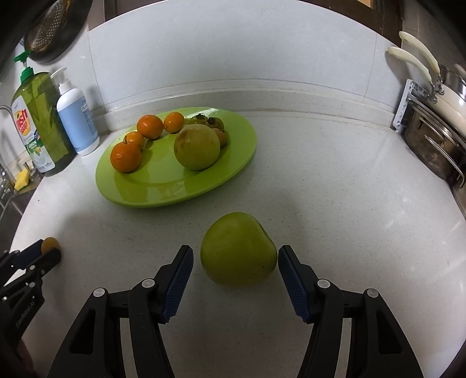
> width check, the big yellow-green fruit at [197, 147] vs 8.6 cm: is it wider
No.
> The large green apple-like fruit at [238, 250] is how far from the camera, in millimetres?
Estimated at 92 mm.
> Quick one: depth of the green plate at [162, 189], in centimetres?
Around 16.9 cm.
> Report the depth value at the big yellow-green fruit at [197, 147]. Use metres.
Approximately 0.163 m.
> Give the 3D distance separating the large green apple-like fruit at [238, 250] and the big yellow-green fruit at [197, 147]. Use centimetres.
Roughly 11.1 cm.
